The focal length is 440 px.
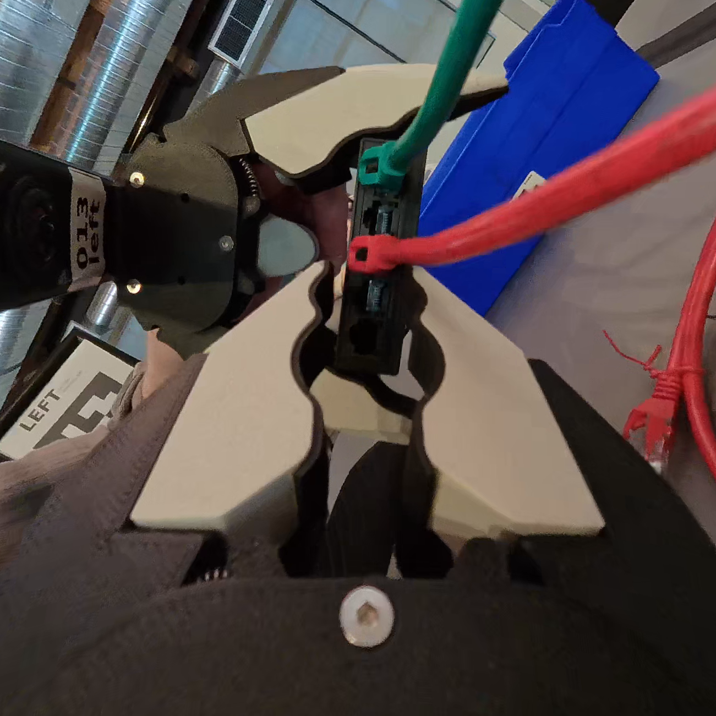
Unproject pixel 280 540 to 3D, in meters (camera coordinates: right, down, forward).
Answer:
(-0.013, 0.029, 0.077)

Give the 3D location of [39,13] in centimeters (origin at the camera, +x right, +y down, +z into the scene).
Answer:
(-163.2, -177.1, 211.1)

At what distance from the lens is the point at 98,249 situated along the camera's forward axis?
0.16 metres

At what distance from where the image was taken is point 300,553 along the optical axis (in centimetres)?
40.6

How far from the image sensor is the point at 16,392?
184.40 inches

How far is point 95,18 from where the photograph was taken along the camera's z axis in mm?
2900

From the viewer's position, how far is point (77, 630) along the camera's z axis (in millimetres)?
56

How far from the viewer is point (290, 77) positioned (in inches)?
5.77

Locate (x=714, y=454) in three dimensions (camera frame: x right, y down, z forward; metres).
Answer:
(0.109, 0.029, 0.138)

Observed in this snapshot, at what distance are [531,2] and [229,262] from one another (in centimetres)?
543.3

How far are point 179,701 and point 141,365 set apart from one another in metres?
0.42

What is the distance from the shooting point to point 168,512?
6.7 cm

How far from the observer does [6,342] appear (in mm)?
3448

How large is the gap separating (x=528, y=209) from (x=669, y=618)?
2.15 inches

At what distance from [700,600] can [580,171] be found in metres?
0.06

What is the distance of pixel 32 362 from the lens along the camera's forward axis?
475.2cm

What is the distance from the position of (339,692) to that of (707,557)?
51mm
